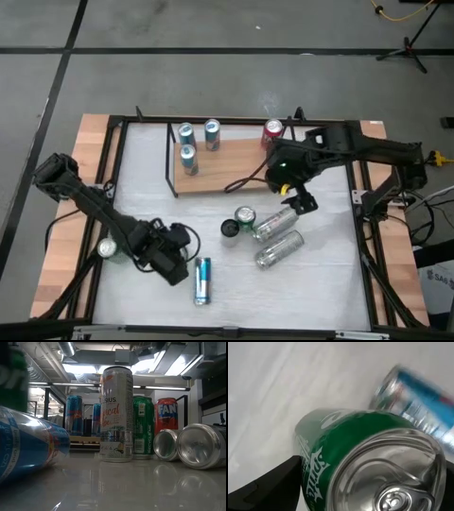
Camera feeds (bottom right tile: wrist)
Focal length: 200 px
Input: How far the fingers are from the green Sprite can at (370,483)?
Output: roughly 1.3 inches
